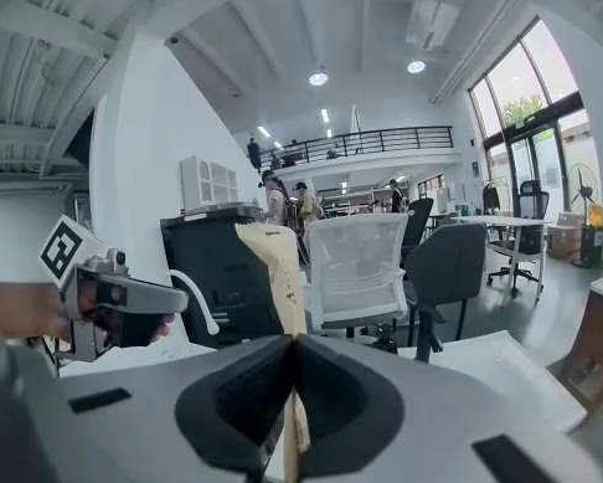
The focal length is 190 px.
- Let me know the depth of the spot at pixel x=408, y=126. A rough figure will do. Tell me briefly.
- Maybe 4.7 m.
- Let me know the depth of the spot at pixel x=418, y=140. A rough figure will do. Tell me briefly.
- Maybe 4.7 m.
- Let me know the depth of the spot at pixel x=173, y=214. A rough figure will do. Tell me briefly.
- Maybe 1.9 m.
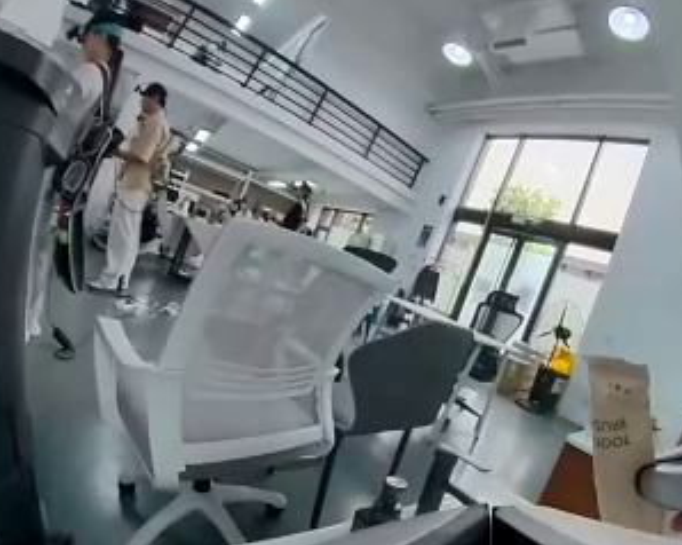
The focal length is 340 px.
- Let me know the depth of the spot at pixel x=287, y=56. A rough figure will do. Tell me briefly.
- Maybe 5.3 m.
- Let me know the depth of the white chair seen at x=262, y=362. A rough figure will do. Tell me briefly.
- Maybe 0.8 m.
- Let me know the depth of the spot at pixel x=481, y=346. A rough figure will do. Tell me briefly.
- Maybe 2.1 m.
